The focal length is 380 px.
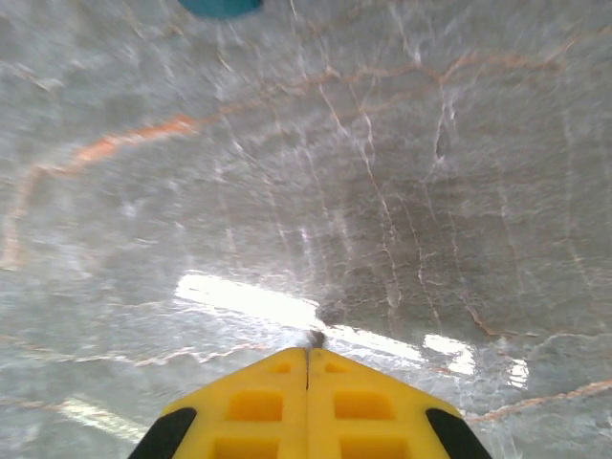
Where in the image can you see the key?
[316, 337]

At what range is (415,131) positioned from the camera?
0.366 ft

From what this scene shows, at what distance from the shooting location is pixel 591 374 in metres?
0.110

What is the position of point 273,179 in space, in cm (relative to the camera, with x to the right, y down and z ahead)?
(-1.2, -1.6, 12.4)

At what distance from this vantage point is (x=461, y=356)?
0.118m

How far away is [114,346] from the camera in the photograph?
0.151m

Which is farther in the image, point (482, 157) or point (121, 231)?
point (121, 231)

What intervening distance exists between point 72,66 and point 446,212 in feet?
0.465

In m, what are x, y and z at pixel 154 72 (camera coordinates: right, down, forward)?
(-0.054, -0.053, 0.129)

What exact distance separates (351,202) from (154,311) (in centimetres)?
8.7

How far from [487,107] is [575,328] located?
0.229 feet

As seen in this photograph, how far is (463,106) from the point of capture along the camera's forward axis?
0.108 metres

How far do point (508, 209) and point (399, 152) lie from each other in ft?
0.118

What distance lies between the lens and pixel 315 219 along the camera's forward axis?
0.403 ft

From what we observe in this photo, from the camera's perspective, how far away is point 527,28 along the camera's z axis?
101 millimetres

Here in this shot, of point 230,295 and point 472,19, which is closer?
point 472,19

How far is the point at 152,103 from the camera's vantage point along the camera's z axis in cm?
13.1
